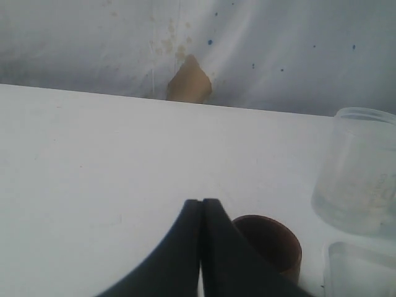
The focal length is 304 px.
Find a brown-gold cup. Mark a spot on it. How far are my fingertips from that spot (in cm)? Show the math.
Where the fingertips would meet: pixel (201, 216), depth ≈ 12.0 cm
Brown-gold cup: pixel (272, 241), depth ≈ 28.4 cm
Forward = object depth − fingertip depth = 28.4 − 12.0 = 16.4 cm
Right of the fingertips ≈ 6.8 cm
Down from the fingertips ≈ 6.7 cm
Distance = √(forward² + right² + down²) = √(16.4² + 6.8² + 6.7²) = 19.0 cm
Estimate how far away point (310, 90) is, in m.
0.758
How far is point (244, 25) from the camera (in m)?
0.684
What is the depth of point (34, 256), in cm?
31.2
